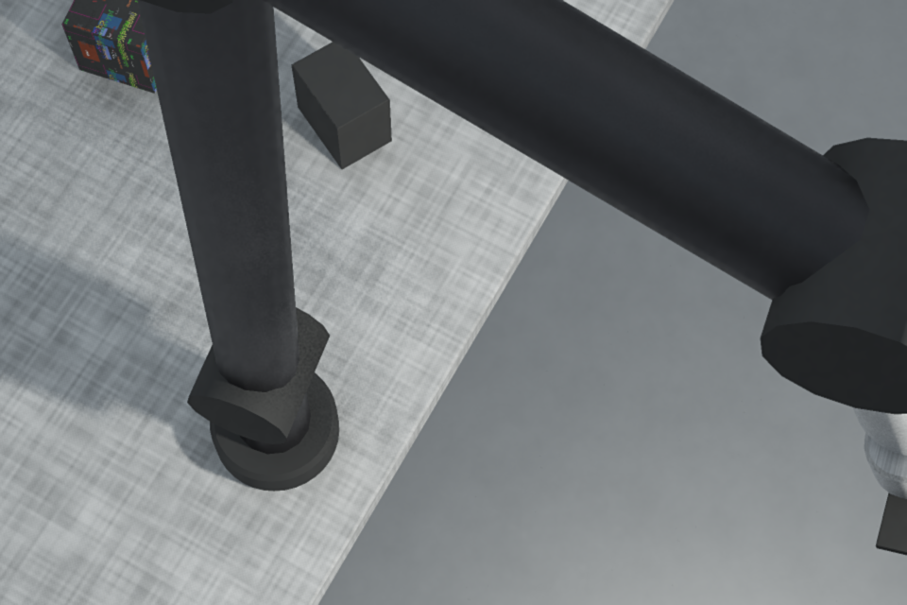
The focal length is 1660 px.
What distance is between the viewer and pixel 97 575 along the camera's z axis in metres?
1.27

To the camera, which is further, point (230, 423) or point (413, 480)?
point (413, 480)

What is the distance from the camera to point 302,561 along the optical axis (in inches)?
50.34

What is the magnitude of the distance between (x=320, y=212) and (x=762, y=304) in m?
0.89

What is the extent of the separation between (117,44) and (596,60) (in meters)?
0.83

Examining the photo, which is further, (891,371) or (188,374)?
(188,374)

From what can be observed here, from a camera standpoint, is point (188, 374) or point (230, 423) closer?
point (230, 423)

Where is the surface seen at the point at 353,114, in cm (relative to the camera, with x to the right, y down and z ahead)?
(-8.1, -15.2, 134.3)

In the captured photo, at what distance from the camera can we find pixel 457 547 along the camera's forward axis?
1.99 metres

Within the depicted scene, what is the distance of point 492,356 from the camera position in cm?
208.6

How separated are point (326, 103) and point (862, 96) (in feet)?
3.64

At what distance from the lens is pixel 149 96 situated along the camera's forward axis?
1430 millimetres

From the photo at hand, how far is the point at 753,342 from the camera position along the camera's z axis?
209.8cm

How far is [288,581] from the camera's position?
1.27 m

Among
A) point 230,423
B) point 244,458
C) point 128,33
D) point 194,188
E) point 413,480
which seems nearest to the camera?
point 194,188

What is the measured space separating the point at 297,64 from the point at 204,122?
60.5cm

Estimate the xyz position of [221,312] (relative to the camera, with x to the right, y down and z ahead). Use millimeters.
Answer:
(-141, 6, 1004)

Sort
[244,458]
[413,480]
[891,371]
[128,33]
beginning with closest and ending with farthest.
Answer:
[891,371] → [244,458] → [128,33] → [413,480]

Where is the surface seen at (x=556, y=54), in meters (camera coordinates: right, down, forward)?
(0.038, -0.092, 0.614)

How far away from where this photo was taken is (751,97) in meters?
2.23

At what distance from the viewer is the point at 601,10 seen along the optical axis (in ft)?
4.82

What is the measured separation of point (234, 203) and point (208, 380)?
0.32m

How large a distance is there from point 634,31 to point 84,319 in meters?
0.54
